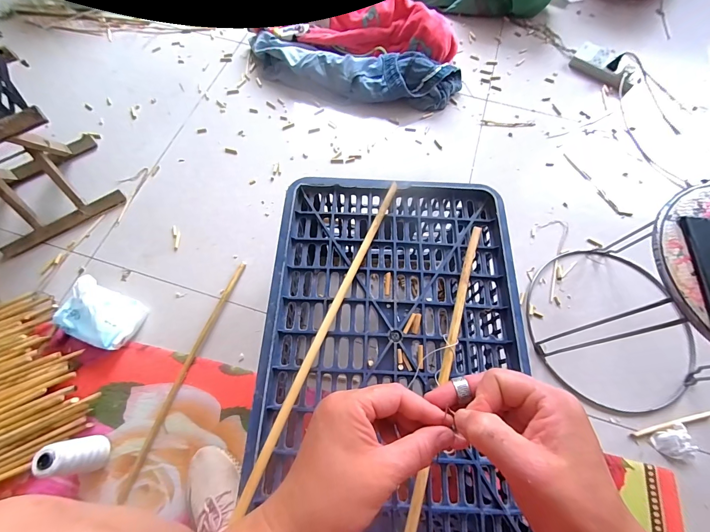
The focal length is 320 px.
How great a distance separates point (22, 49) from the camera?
100.2cm

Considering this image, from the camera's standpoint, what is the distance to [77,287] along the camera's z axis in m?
0.65

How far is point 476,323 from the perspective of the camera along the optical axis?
42.3 cm

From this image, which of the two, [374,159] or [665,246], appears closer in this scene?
[665,246]

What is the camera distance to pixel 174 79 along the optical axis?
975 millimetres

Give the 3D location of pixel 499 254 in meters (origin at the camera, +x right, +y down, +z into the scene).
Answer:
(0.204, -0.017, 0.455)

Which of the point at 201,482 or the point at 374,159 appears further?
the point at 374,159

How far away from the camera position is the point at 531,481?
166mm

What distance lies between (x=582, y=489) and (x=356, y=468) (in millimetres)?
120

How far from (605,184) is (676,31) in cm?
77.9

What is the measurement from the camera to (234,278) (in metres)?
0.72

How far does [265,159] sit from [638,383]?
1046 mm

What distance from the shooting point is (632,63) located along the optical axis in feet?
3.15

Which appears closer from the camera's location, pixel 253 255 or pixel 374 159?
pixel 253 255

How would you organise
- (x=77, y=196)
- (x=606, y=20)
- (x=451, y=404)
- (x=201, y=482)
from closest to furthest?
1. (x=451, y=404)
2. (x=201, y=482)
3. (x=77, y=196)
4. (x=606, y=20)

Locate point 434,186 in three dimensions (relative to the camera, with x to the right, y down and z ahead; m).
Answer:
(0.121, -0.122, 0.496)

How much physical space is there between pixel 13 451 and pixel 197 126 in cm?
80.5

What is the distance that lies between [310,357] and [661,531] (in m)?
0.70

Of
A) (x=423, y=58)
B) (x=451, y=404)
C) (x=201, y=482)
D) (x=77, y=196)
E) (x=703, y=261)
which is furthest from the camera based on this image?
(x=423, y=58)

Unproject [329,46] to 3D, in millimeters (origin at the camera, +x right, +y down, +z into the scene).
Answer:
(-77, -657, 966)

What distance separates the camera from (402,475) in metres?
0.20

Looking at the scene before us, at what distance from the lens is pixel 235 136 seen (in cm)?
89.7

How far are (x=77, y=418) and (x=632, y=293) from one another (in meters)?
1.16
